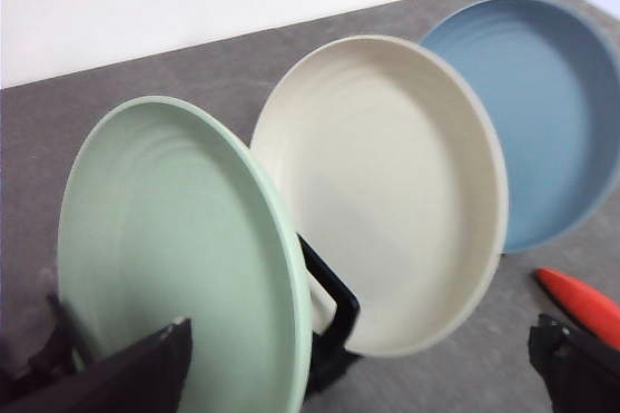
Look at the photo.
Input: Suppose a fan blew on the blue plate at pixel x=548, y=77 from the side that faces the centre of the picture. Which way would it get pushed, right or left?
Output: Right
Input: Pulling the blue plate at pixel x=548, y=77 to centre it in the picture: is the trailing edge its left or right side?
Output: Right
